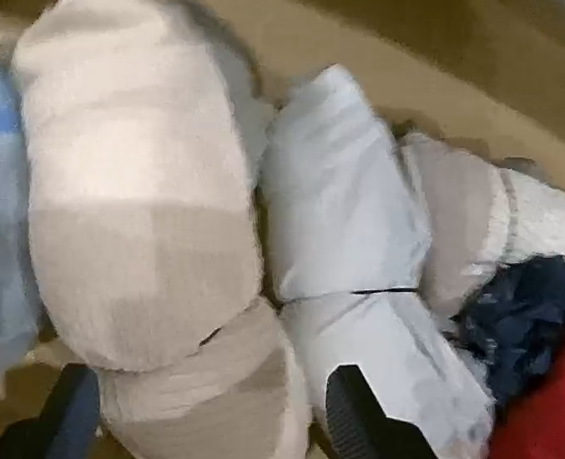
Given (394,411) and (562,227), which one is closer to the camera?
(394,411)

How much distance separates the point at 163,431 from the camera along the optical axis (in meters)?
0.15

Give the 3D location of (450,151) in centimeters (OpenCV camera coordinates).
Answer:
(7.2, -3.3, 21.1)

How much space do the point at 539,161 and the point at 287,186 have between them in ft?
0.59

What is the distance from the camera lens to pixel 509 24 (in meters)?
0.28

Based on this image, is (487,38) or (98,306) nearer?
(98,306)

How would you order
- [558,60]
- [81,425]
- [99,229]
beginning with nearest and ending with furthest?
[81,425], [99,229], [558,60]

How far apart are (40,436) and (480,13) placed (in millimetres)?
300

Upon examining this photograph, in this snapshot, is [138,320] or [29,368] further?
[29,368]

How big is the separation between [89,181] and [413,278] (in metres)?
0.12

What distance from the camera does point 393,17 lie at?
9.74 inches

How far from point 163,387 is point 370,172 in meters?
0.10

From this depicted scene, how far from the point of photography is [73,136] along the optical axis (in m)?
0.14

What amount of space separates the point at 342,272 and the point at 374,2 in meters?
0.15

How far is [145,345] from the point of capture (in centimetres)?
14.0

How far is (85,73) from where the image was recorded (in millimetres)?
138

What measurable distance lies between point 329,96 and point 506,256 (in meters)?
0.11

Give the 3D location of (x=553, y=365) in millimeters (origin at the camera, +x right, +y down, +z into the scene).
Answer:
(129, 62, 212)

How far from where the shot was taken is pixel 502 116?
0.893ft

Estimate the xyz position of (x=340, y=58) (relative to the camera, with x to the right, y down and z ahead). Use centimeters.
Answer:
(2.9, -8.0, 23.4)

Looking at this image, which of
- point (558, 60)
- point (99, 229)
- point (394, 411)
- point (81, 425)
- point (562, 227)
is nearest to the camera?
point (81, 425)

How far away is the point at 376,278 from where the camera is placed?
184mm

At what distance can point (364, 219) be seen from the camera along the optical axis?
0.604 feet
